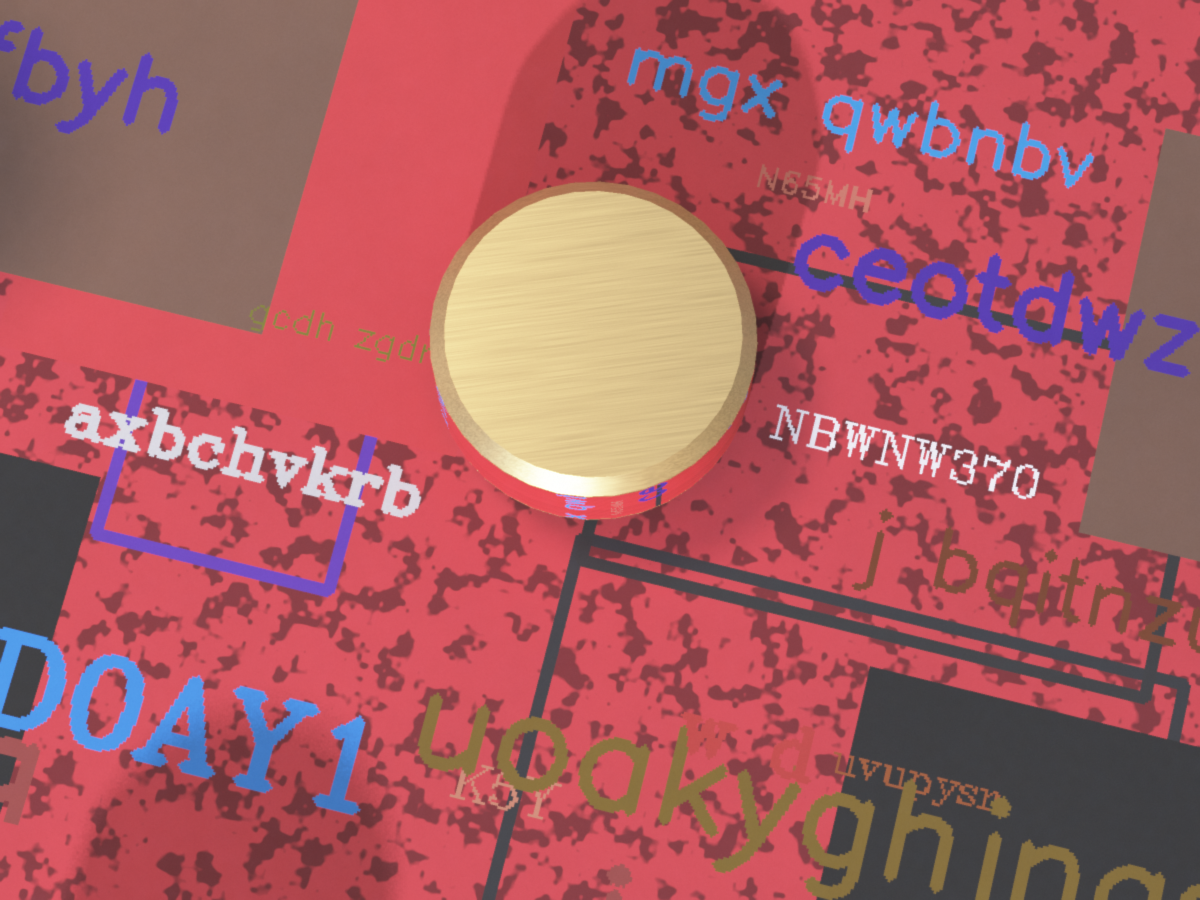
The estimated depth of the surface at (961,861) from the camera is 76 centimetres.
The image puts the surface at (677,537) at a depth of 79 centimetres.
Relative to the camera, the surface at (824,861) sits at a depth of 76 centimetres.
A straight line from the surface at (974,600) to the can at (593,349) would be 12 centimetres long.
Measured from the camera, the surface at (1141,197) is 81 centimetres away.
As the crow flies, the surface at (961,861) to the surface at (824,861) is 4 centimetres.
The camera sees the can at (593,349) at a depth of 76 centimetres.
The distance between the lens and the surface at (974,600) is 78 centimetres.
